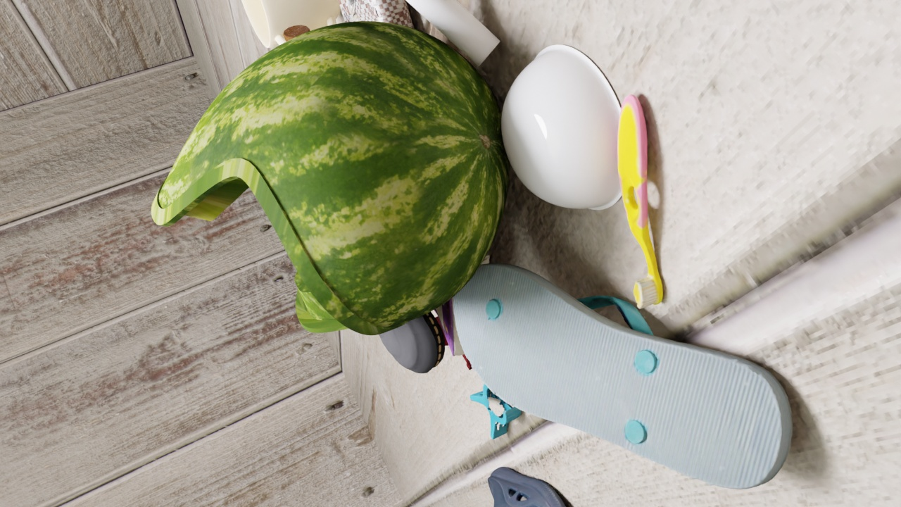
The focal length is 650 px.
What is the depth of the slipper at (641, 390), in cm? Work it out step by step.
Opposite edges: (452, 311), (789, 448)
Actual size across the view ≈ 24.8 cm
Size in pixels = √((789 − 452)² + (448 − 311)²) = 364 px
Depth = focal length × actual size / size in pixels = 650 × 24.8 / 364 = 44.3 cm
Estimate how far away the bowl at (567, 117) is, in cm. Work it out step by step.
Opposite edges: (560, 45), (561, 207)
Actual size across the view ≈ 10.4 cm
Size in pixels = √((561 − 560)² + (207 − 45)²) = 162 px
Depth = focal length × actual size / size in pixels = 650 × 10.4 / 162 = 41.7 cm
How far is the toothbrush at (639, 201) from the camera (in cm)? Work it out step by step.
Opposite edges: (627, 96), (648, 306)
Actual size across the view ≈ 12.3 cm
Size in pixels = √((648 − 627)² + (306 − 96)²) = 211 px
Depth = focal length × actual size / size in pixels = 650 × 12.3 / 211 = 37.9 cm
